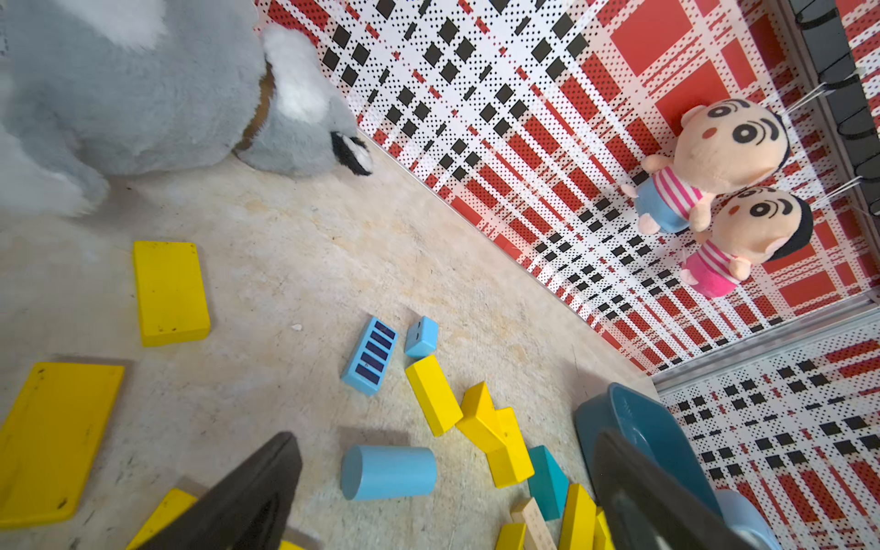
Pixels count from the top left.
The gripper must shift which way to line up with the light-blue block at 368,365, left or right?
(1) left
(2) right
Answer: (1)
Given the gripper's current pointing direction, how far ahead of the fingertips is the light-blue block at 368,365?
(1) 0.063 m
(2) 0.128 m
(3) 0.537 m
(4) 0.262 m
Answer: (2)
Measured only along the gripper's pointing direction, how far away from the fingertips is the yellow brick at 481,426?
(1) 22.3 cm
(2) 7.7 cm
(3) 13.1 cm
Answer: (3)
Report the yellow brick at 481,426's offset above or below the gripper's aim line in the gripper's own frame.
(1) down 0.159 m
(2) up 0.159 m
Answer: (1)
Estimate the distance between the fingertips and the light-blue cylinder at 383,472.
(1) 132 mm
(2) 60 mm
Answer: (1)
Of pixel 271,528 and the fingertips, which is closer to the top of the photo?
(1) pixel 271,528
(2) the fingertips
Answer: (2)
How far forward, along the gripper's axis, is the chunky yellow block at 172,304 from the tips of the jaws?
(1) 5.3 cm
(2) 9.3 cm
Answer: (2)
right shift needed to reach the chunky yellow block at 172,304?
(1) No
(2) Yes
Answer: (1)
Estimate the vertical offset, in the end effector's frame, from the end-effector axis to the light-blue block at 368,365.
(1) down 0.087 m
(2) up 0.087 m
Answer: (1)
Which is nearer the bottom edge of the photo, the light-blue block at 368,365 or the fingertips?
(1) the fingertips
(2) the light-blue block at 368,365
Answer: (1)
